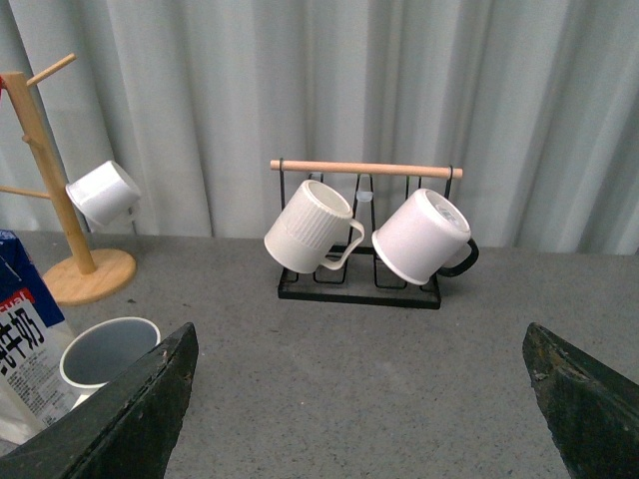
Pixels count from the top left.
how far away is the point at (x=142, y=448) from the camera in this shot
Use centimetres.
7.4 cm.

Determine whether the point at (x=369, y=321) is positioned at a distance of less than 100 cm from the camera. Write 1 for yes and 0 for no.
1

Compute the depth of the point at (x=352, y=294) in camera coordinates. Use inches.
22.2 in.

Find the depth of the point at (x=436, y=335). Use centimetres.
49.7 cm.

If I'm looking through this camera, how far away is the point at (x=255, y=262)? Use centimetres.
63.7 cm.

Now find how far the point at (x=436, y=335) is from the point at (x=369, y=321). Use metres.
0.085 m.

